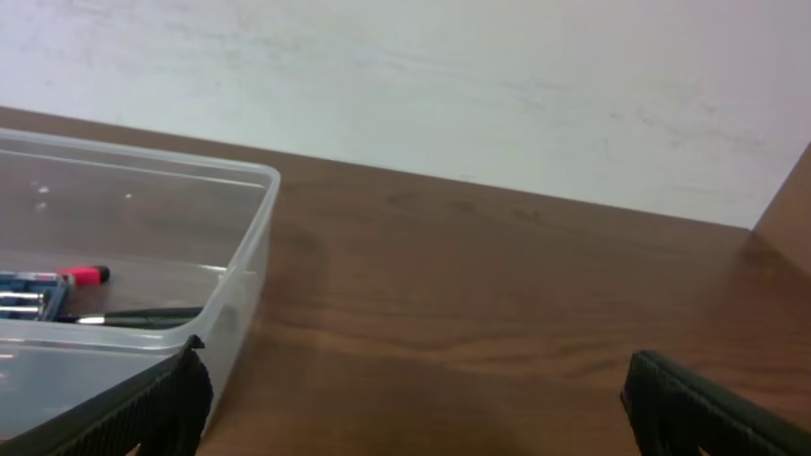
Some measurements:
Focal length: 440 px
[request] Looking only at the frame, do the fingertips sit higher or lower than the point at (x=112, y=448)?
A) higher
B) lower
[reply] A
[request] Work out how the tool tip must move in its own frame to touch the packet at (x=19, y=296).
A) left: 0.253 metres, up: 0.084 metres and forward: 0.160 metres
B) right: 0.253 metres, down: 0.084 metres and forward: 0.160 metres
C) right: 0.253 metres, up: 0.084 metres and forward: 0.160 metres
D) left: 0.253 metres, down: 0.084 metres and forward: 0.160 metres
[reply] D
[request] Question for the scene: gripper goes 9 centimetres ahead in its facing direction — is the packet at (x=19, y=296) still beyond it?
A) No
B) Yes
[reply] B
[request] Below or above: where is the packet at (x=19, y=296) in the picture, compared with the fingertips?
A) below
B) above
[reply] B
